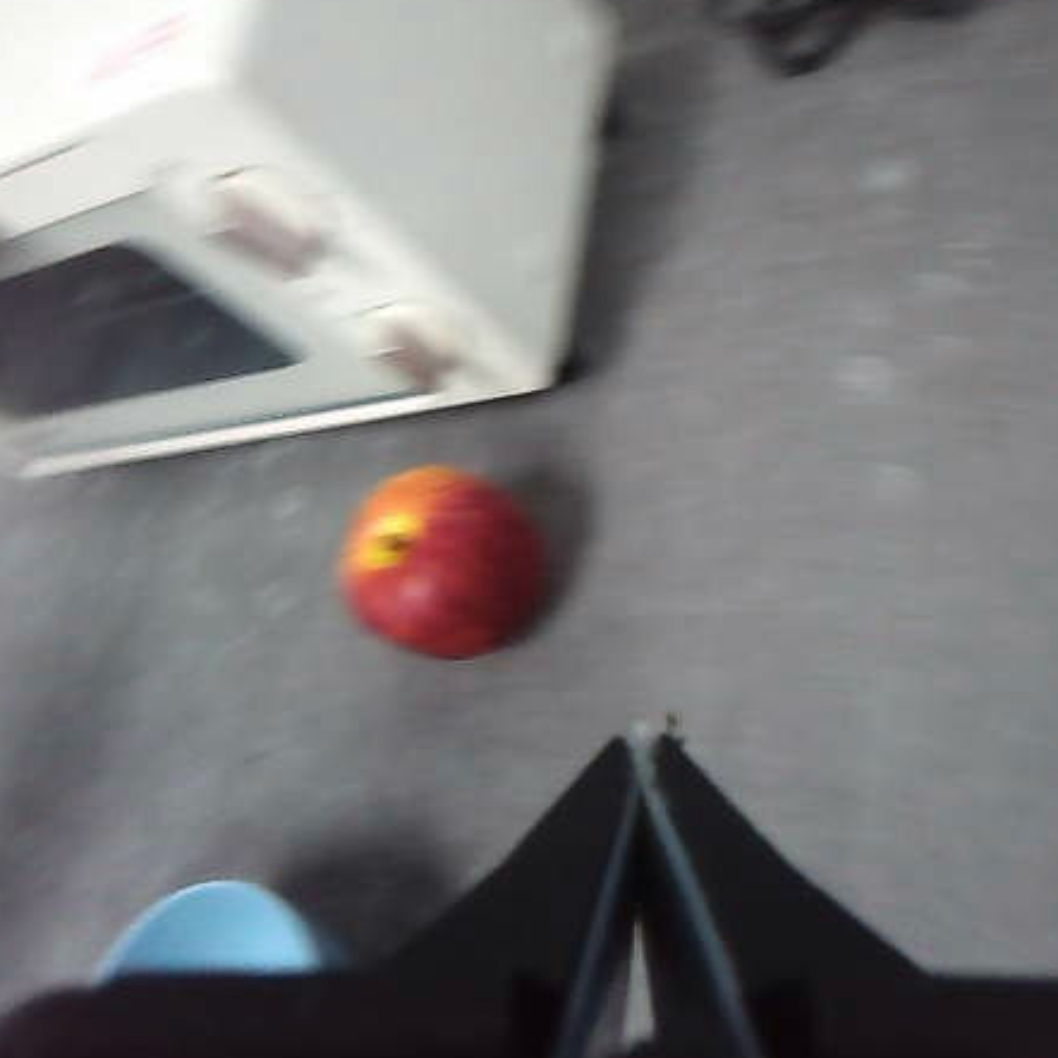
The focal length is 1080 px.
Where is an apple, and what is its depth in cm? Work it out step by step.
Pixel: (444, 563)
Edge pixels: (348, 531), (543, 596)
Span in the image = √((543 − 348)² + (596 − 531)²) = 206 px
Physical span ≈ 8.0 cm
Depth = focal length × physical span / span in the image = 1080 × 8.0 / 206 = 41.9 cm
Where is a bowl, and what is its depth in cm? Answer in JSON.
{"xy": [209, 929], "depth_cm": 40.7}
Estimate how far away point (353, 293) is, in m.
0.398
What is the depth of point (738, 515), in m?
0.417
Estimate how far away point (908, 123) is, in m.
0.457
